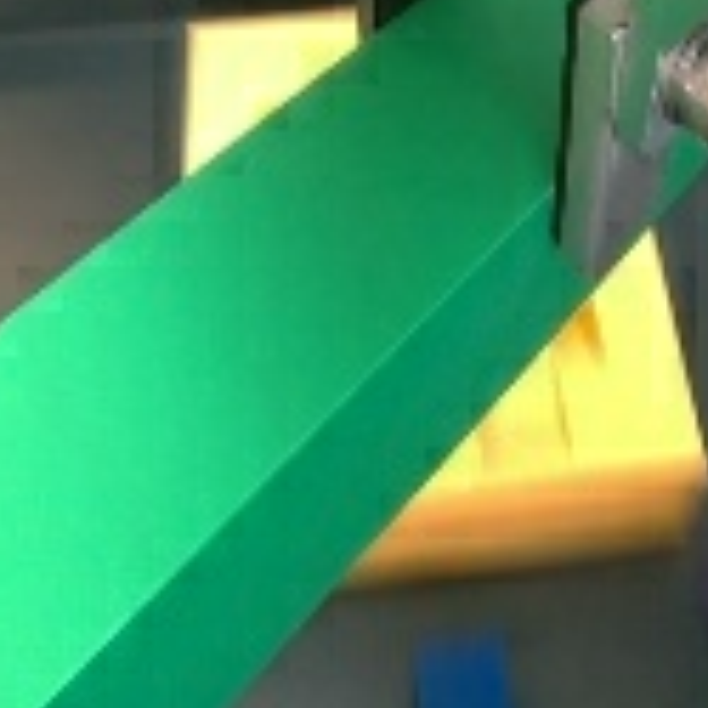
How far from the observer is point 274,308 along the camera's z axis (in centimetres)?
12.5

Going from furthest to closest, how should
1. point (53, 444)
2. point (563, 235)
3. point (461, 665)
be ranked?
point (461, 665), point (563, 235), point (53, 444)

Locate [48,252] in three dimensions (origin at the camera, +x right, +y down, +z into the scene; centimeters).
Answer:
(-16.7, -4.3, 50.8)

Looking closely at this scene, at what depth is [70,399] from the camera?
119 millimetres

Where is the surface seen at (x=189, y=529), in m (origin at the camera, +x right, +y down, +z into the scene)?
(-0.020, 0.016, 0.111)

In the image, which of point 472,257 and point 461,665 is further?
point 461,665

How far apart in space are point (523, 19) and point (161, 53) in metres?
0.449

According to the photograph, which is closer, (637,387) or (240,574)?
(240,574)

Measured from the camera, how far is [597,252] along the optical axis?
137 millimetres

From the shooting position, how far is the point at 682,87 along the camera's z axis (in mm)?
111

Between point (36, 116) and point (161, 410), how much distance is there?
1.563 ft

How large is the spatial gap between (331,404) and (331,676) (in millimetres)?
301

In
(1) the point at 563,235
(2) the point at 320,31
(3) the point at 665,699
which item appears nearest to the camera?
(1) the point at 563,235

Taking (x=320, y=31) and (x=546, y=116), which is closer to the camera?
(x=546, y=116)

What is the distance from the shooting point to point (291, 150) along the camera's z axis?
0.457 ft

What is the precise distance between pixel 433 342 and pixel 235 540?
0.036 meters

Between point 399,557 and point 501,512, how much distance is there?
50 mm

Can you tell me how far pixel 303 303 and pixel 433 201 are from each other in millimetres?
24

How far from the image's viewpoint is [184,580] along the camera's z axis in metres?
0.110

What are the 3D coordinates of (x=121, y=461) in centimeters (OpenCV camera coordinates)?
(-2.9, 1.0, 11.5)

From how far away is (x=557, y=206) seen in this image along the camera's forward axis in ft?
0.457

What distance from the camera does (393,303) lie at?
0.414ft

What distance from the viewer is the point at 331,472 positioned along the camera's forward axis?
12.5 cm
